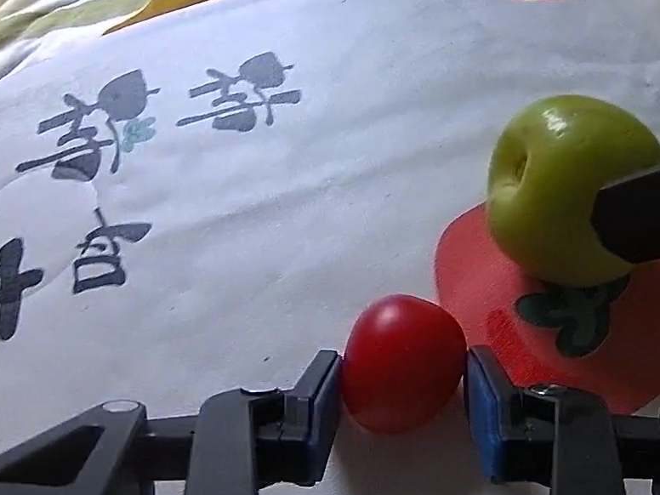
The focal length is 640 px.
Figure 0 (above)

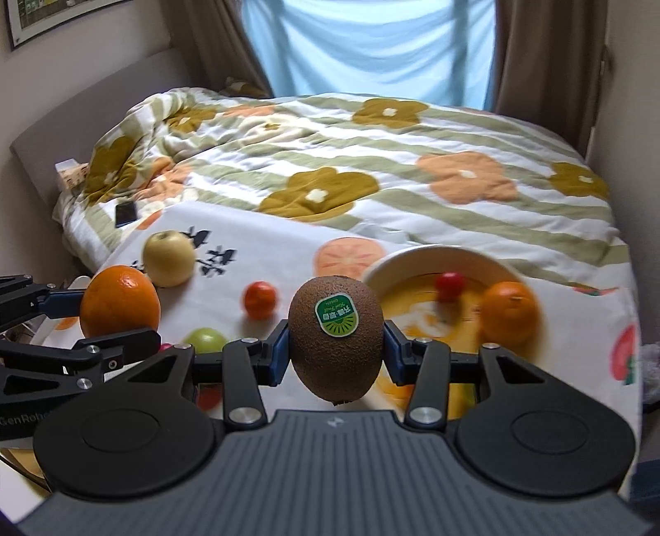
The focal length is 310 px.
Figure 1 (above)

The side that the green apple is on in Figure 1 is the left.
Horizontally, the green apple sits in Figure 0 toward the right.
